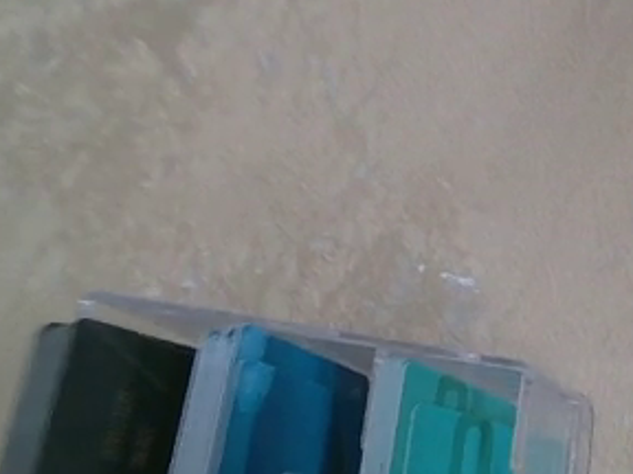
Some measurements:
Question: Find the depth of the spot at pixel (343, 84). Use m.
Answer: 0.277 m.

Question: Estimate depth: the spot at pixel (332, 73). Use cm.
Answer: 27.9 cm.

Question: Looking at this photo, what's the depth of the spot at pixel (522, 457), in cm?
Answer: 18.9 cm.

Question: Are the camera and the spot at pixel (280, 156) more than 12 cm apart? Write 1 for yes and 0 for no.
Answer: 1

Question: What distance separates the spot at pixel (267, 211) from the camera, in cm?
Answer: 26.7 cm.

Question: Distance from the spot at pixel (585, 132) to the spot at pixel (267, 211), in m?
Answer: 0.100 m.

